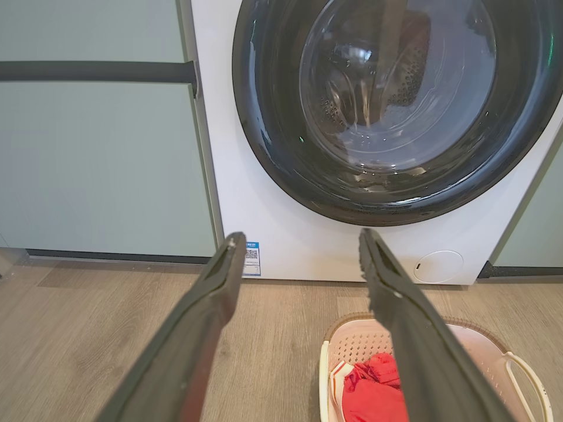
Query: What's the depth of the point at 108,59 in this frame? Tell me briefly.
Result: Estimated at 17.5 in.
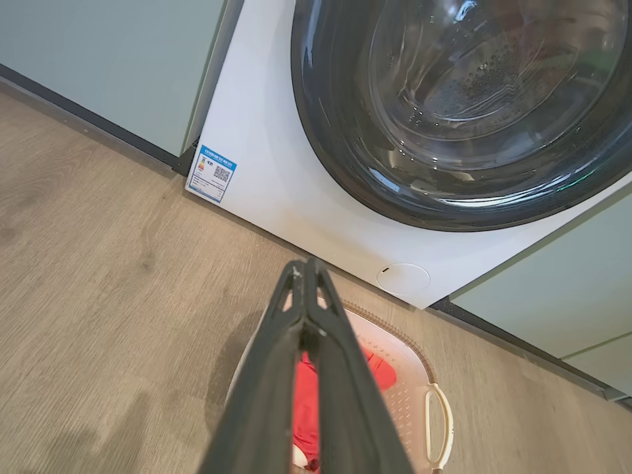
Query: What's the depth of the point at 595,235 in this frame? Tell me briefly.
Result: Estimated at 22.0 in.
